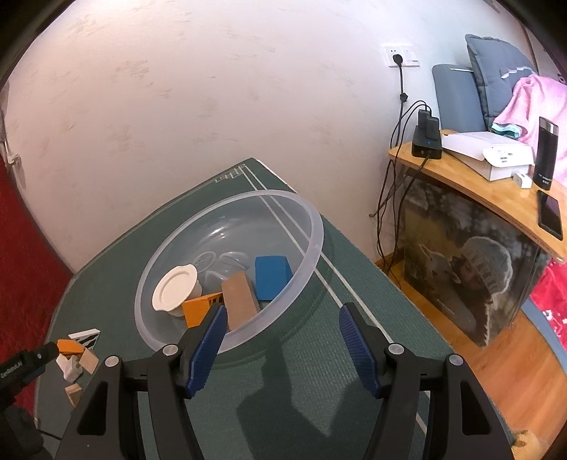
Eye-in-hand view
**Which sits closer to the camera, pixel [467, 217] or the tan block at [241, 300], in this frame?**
The tan block at [241, 300]

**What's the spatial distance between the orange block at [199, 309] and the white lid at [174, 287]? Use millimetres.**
Around 62 millimetres

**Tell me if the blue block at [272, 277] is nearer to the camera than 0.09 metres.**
No

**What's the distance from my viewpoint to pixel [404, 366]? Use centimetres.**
Around 6.1 centimetres

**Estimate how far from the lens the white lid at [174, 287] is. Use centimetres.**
Around 21.2 centimetres

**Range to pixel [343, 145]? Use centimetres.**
Around 58.7 centimetres

